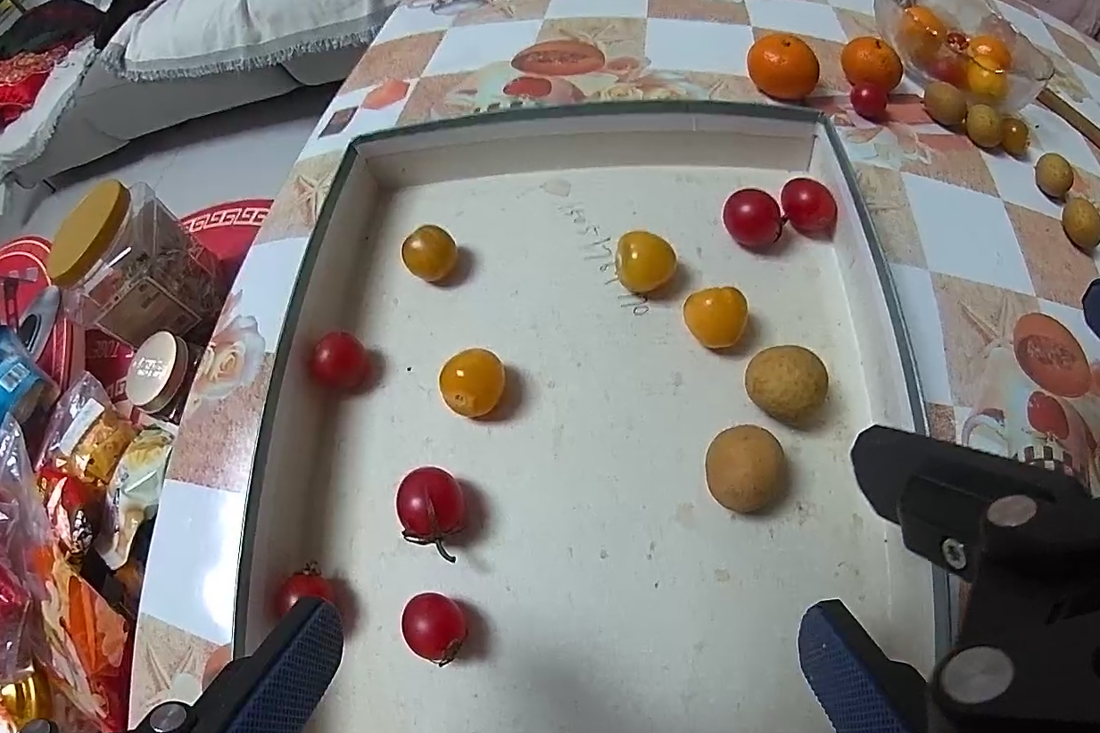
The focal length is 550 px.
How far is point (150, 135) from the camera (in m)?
1.312
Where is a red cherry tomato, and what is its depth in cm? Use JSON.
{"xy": [435, 623], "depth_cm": 15.2}
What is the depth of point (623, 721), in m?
0.152
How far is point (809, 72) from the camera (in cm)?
21.3
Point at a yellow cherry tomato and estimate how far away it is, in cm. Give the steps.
Position in the image: (470, 382)
Edge pixels: (457, 412), (487, 350)
Apparent size = √((487 − 457)² + (412 − 350)²) = 69 px
Physical size ≈ 2.2 cm
Distance from the camera = focal length × physical size / apparent size = 550 × 2.2 / 69 = 17.5 cm
